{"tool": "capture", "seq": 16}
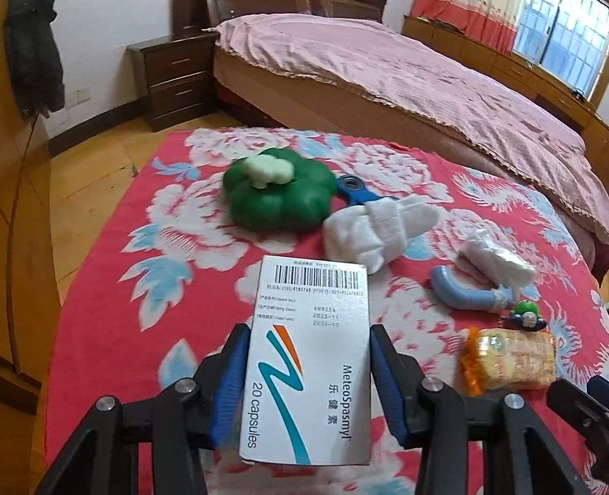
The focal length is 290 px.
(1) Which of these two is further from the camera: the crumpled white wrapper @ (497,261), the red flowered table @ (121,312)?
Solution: The crumpled white wrapper.
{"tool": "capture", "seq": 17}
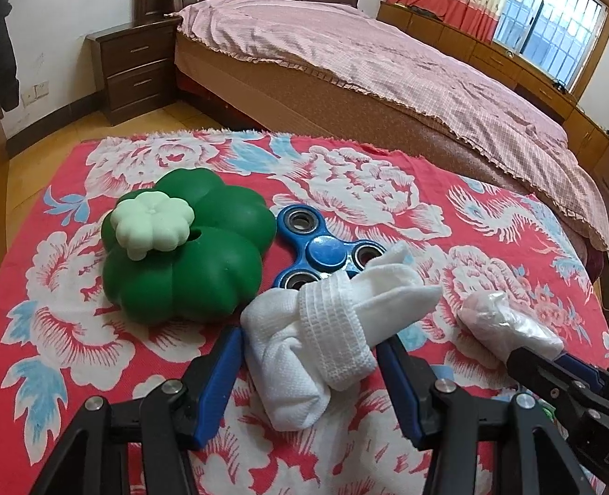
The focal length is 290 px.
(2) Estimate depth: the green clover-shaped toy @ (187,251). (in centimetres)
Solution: 11.5 centimeters.
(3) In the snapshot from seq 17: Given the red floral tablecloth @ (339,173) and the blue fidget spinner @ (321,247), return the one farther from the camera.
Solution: The red floral tablecloth.
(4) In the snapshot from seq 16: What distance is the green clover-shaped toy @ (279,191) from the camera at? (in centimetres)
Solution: 20.6 centimeters.
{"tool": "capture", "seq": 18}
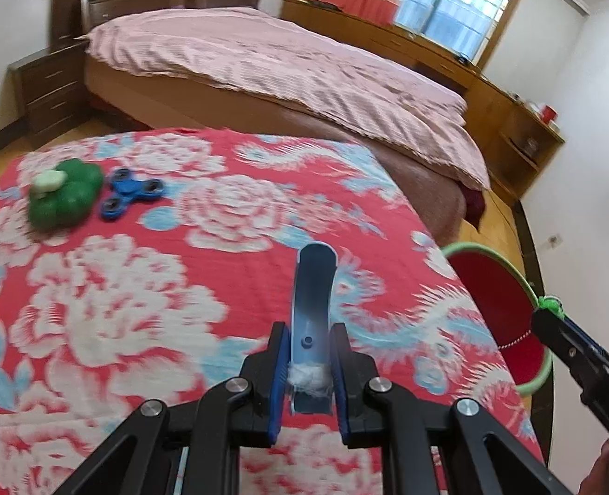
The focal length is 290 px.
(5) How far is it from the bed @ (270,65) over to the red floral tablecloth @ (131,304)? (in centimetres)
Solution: 91.3 centimeters.
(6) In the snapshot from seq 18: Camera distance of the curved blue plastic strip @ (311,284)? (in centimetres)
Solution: 11.9 centimeters.
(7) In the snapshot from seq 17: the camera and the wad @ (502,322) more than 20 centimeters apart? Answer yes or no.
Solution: No.
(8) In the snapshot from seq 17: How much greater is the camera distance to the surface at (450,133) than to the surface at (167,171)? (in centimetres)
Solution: 40.7 centimeters.
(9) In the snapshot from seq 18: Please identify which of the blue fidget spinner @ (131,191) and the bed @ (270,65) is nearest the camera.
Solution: The blue fidget spinner.
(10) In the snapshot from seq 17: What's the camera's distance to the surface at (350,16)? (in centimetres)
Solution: 152.3 centimeters.
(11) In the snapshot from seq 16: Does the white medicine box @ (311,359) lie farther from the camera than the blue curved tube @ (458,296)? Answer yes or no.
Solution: No.
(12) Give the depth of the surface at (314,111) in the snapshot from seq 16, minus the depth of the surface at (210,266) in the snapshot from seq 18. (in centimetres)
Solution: 76.6 centimeters.
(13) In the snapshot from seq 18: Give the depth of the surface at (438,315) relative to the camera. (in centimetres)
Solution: 25.0 centimeters.
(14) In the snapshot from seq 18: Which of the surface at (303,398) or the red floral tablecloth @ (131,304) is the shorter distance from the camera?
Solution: The surface at (303,398).
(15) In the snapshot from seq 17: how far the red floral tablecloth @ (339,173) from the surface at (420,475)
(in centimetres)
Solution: 20.7 centimeters.
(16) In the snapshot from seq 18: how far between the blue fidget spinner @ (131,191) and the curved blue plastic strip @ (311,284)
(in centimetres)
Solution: 21.9 centimeters.
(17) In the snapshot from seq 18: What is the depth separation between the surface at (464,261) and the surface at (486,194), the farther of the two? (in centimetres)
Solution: 155.9 centimeters.
